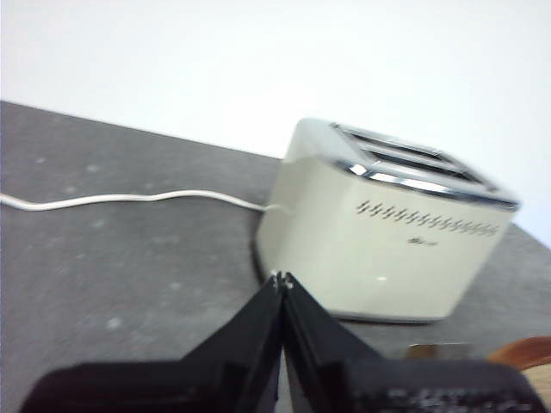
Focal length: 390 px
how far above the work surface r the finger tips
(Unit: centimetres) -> The drop is 19.7 centimeters.
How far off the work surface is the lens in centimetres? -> The camera is at 27.7 centimeters.
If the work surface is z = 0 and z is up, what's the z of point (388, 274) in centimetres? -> Its height is 8.1 centimeters.
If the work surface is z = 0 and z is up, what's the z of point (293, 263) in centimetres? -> Its height is 6.4 centimeters.
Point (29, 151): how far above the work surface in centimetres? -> It's 0.0 centimeters up.
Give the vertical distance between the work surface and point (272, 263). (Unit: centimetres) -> It's 4.1 centimeters up.
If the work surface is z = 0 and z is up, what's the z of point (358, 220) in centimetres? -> It's 13.4 centimeters up.
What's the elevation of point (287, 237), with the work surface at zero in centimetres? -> Its height is 8.2 centimeters.
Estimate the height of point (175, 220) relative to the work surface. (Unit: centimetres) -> Its height is 0.0 centimeters.
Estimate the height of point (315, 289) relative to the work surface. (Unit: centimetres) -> Its height is 4.7 centimeters.
